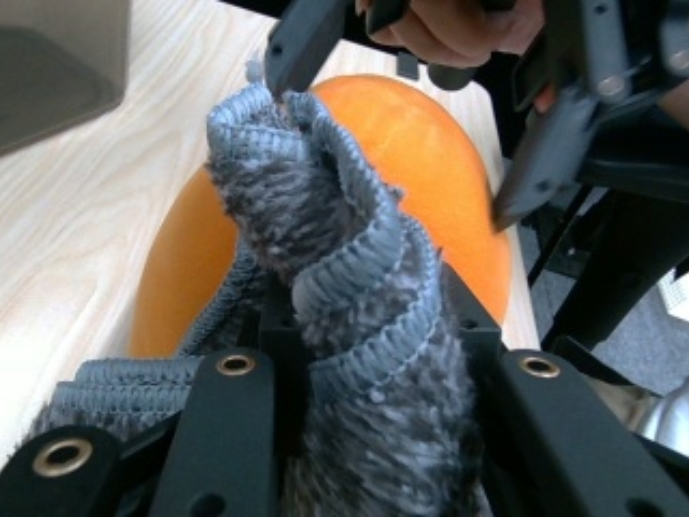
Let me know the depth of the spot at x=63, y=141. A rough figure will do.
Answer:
264mm
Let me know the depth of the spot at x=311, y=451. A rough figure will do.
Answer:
73mm
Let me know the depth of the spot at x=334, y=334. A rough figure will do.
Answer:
71mm
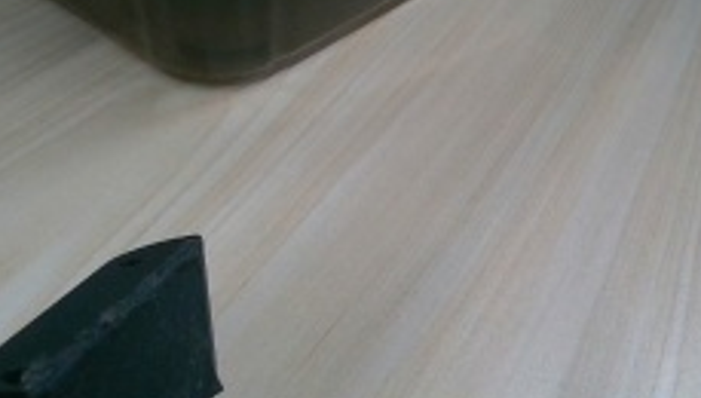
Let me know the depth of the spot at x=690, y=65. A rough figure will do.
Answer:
257mm
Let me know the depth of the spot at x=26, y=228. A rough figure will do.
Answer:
184mm
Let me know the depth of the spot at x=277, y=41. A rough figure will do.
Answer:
227mm
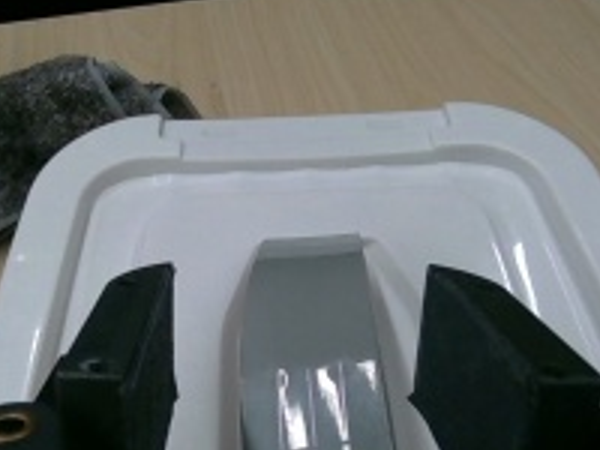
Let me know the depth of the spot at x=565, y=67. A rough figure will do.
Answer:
476mm
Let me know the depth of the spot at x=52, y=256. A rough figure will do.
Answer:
171mm
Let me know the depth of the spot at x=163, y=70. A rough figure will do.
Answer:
464mm
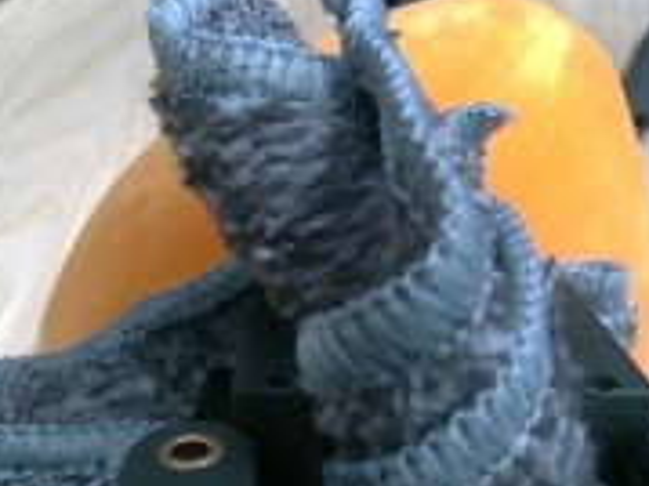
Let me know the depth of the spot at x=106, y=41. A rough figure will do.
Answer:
288mm
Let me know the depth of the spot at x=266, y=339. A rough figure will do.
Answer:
87mm
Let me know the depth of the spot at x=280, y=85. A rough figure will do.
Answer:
87mm
